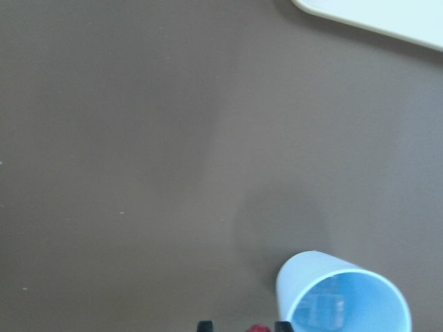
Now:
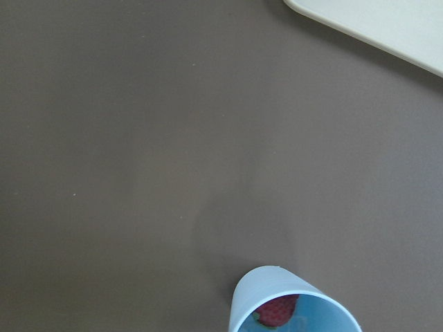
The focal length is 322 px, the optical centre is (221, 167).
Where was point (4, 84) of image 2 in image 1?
out of view
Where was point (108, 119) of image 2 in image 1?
[85, 134]
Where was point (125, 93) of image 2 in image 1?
[99, 109]
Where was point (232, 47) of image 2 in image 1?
[196, 56]
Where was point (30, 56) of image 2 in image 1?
[7, 81]
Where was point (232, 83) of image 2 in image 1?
[200, 90]
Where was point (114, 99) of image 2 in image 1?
[89, 115]
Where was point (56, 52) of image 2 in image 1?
[31, 76]
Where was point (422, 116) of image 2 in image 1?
[384, 106]
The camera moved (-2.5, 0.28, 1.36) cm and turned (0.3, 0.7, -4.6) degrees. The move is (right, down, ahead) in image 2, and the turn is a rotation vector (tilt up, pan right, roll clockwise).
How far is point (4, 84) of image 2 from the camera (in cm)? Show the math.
Same point in image 1: out of view, so can't triangulate
Depth ≈ 24.7 cm
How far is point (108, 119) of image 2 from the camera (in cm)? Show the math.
Same point in image 1: (85, 134)
Lens distortion: small
Without the rotation = (85, 134) rotated by (-0.3, -0.7, 4.6) degrees = (83, 125)
Parallax in x = 83 − 108 = -25 px
Pixels from centre = 83 − 221 = -138 px
Depth = (focal length × move right − pixels from centre × move ahead) / parallax = (322 × (-2.5) − (-138) × 1.36) / (-25) = (-805 − (-187.68)) / (-25) = -617.32 / (-25) = 24.7 cm
